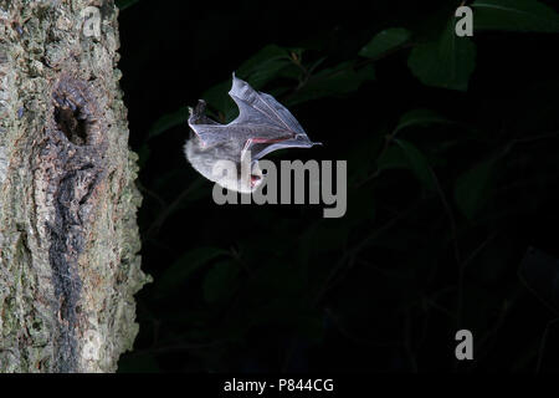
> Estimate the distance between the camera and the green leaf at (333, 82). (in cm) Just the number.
69.8
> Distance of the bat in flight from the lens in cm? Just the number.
64.2
